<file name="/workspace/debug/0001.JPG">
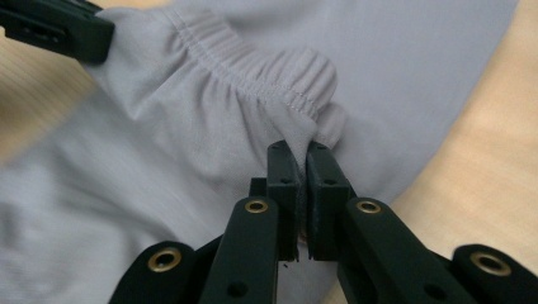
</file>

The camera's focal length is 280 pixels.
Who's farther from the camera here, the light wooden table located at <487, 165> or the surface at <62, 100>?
the surface at <62, 100>
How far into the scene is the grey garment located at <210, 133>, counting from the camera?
11.9 centimeters
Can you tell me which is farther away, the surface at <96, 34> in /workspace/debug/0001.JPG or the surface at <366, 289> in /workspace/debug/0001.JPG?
the surface at <96, 34> in /workspace/debug/0001.JPG
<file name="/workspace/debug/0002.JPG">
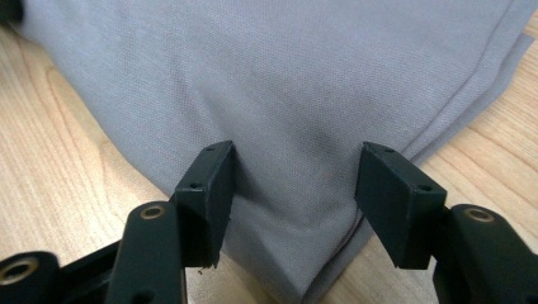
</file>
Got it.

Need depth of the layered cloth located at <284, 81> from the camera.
10.3 centimeters
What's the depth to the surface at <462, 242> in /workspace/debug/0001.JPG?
11.8 centimeters
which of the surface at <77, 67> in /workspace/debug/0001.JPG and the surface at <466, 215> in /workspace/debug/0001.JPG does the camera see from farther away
the surface at <77, 67> in /workspace/debug/0001.JPG
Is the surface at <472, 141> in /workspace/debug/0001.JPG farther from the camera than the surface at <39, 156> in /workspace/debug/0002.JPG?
yes
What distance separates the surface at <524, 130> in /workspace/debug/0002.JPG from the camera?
12.2 centimeters
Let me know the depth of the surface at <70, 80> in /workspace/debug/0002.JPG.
11.1 centimeters
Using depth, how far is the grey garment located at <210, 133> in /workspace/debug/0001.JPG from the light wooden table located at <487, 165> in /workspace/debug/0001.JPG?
13.6 centimeters
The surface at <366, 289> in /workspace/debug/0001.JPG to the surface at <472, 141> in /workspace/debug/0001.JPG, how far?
12.1 centimeters
